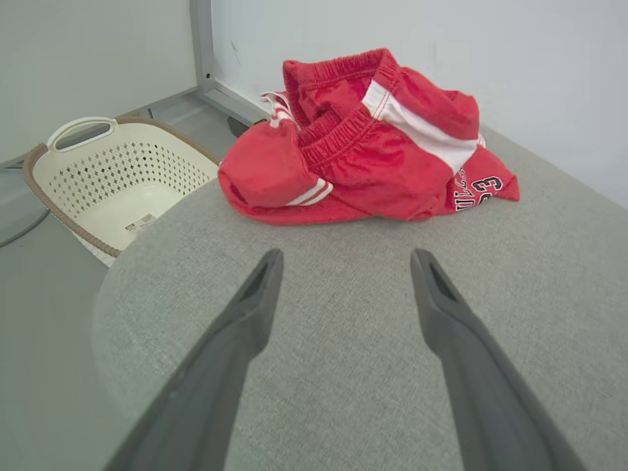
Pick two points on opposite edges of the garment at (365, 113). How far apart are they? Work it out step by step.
True span ≈ 11.2 cm
Edges: (363, 52), (370, 216)
Apparent span = √((370 − 363)² + (216 − 52)²) = 164 px
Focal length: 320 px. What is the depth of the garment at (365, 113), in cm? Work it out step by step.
Distance = focal length × true span ÷ apparent span = 320 × 11.2 ÷ 164 = 21.9 cm
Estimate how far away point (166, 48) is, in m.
0.644
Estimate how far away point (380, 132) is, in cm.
22.0
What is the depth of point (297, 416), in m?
0.185
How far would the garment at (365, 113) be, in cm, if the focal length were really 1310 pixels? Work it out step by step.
Distance = focal length × true span ÷ apparent span = 1310 × 11.2 ÷ 164 = 89.5 cm
